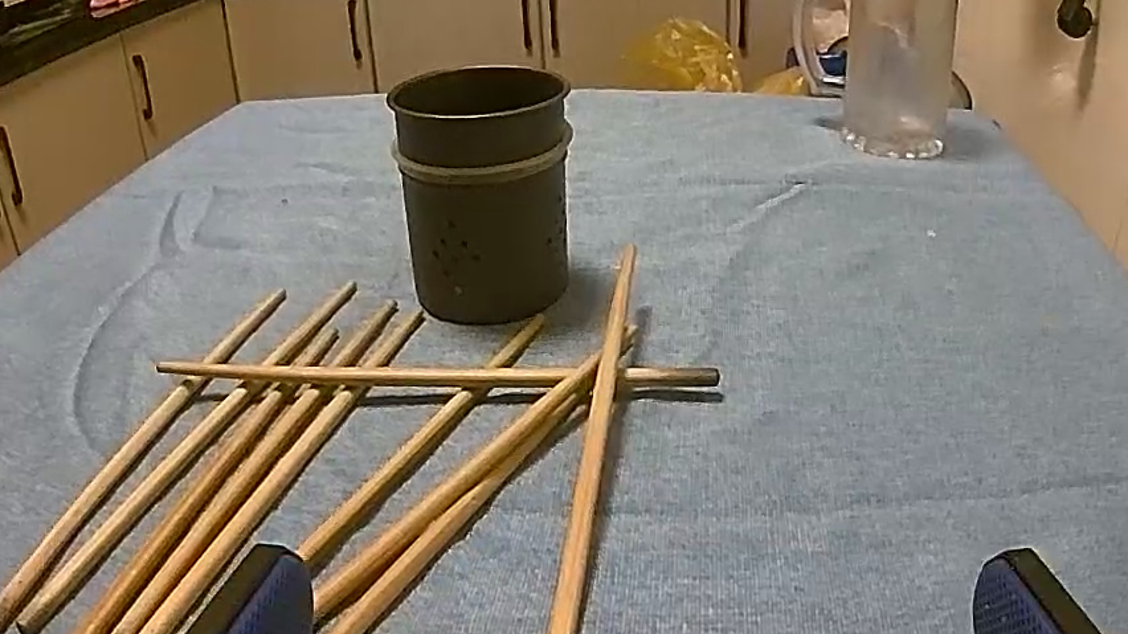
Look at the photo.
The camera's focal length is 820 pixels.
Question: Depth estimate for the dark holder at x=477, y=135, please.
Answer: about 0.319 m

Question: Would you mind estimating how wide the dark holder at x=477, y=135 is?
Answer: about 0.071 m

